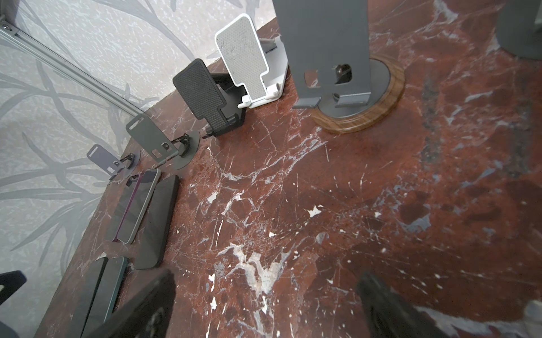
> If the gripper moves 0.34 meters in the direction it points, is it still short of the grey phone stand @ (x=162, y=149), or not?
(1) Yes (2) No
2
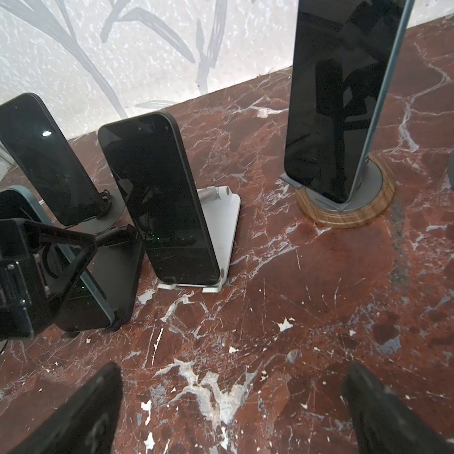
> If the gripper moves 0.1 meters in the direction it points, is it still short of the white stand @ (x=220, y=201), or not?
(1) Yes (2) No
1
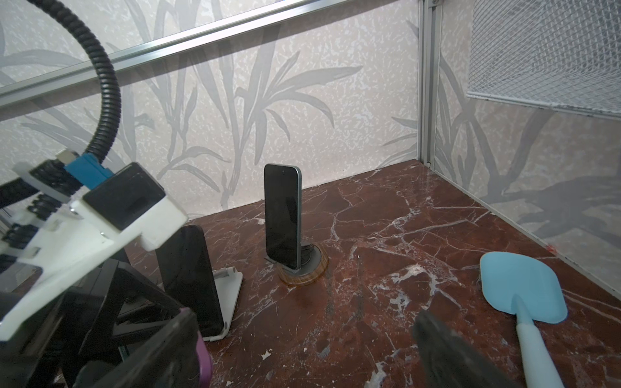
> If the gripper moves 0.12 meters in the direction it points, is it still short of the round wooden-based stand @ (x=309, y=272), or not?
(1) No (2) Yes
2
